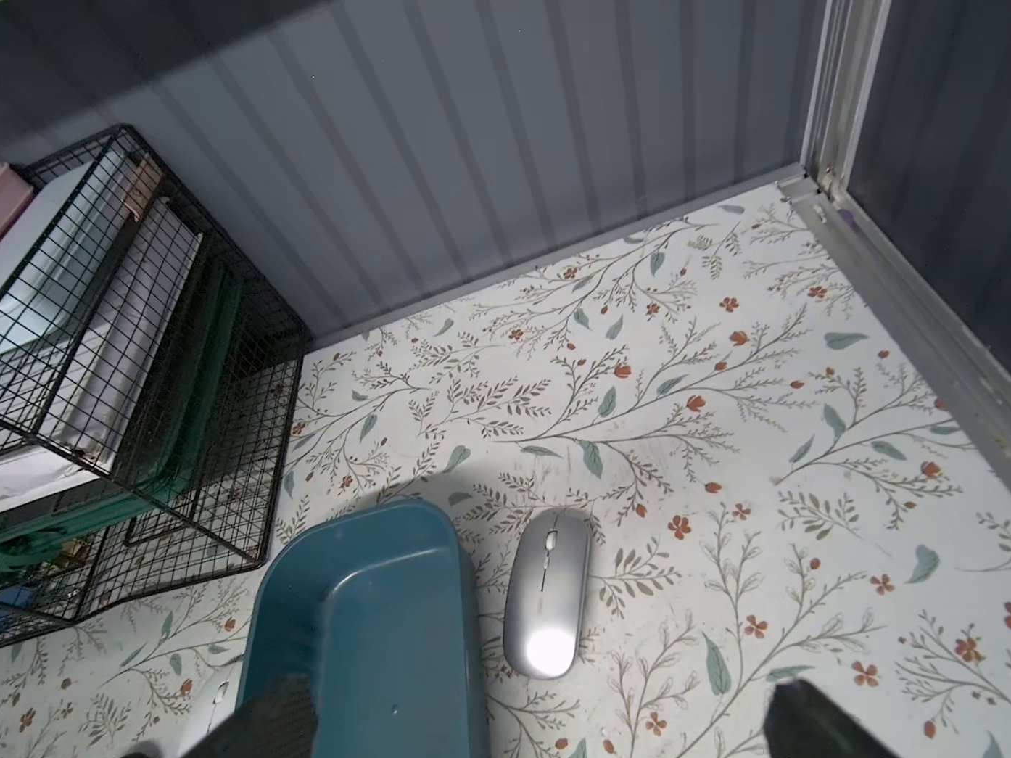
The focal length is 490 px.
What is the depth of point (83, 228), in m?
0.40
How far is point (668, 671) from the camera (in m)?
0.33
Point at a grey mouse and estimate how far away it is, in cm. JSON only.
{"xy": [544, 614], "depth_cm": 35.0}
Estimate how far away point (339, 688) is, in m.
0.38
